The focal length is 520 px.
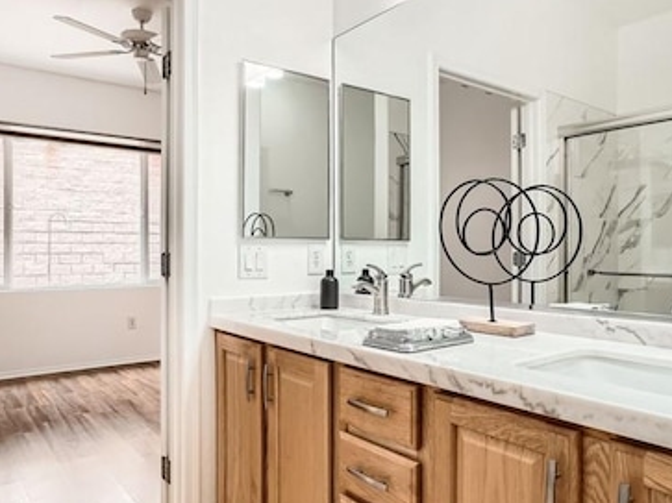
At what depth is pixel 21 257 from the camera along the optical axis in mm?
4358

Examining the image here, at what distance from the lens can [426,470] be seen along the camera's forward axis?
1.09 meters

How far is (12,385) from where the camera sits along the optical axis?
13.5 ft

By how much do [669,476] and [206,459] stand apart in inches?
59.7

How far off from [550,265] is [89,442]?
2678 millimetres

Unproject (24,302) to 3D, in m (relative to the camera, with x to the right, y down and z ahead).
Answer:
(-2.63, 0.43, 4.33)

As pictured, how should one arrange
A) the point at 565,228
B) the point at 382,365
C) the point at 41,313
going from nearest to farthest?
the point at 382,365 → the point at 565,228 → the point at 41,313

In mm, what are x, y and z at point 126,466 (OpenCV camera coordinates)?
(-1069, 1098, 2638)

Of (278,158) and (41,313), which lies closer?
(278,158)

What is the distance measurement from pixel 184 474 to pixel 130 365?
335 cm

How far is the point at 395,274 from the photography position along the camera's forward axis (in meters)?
2.03

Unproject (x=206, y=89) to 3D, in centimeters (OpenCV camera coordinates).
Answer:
(-47, -59, 187)

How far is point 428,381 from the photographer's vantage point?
1058 millimetres

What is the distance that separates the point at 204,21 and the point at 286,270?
98 centimetres

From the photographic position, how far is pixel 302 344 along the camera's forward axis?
139cm

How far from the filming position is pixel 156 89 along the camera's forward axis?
455cm

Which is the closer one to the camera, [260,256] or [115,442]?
[260,256]

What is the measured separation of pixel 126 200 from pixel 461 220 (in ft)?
12.9

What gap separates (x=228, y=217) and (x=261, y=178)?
0.22 metres

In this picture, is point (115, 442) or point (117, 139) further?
point (117, 139)

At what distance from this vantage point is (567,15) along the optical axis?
4.99 ft

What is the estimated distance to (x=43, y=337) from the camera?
4.42 m

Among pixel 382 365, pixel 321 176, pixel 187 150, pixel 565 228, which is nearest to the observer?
pixel 382 365
